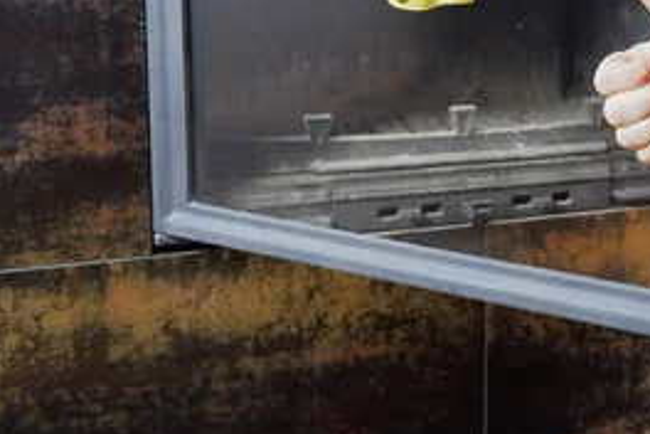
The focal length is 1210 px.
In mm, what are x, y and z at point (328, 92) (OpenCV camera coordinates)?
(5, -132, 1290)

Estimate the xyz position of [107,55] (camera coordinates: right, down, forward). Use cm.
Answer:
(-24, -18, 140)

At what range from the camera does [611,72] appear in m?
0.93

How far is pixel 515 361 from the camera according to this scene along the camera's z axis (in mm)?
1607

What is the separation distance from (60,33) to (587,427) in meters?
0.86

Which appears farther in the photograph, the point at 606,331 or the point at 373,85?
the point at 606,331

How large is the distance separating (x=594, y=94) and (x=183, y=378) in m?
0.65

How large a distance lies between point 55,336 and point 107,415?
0.12m

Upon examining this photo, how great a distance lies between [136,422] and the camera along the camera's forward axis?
150 centimetres

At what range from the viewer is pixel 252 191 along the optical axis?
1317 mm

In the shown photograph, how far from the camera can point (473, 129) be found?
1.26 meters

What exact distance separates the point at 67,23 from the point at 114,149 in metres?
0.15

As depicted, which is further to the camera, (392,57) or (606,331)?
(606,331)

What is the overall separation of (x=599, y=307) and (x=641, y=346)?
621mm

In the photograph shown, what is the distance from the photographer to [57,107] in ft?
4.60

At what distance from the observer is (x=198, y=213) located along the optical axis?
4.40 feet

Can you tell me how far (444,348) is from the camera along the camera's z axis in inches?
62.3

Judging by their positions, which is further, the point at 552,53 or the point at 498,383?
the point at 498,383

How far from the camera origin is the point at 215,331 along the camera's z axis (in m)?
1.50

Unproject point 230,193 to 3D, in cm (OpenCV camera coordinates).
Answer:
(-10, -3, 133)

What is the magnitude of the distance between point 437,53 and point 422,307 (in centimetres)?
45
